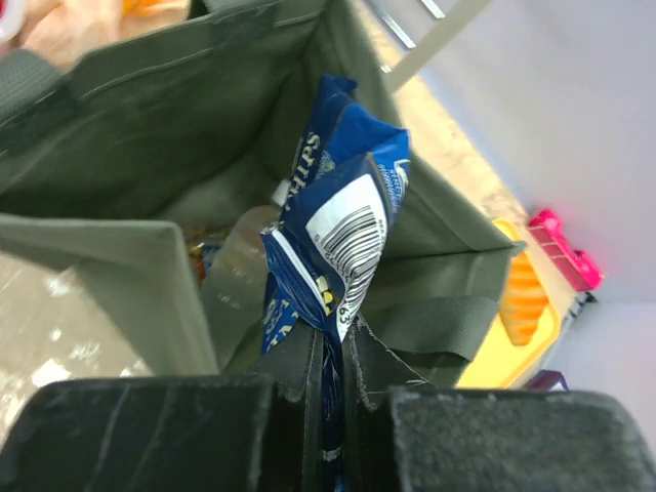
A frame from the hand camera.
deeper of the spot at (614, 224) and the spot at (577, 21) = The spot at (614, 224)
the spot at (603, 360) depth from viewpoint = 25 in
deeper object, the spot at (24, 276) vs the spot at (619, 373) = The spot at (619, 373)
Euclidean distance the spot at (209, 15) to the spot at (619, 373) = 28 in
the spot at (209, 15) z distance from camera = 7 in
the spot at (616, 347) z-depth = 25 in
3D distance between the spot at (603, 360) and the spot at (577, 21) = 20 in
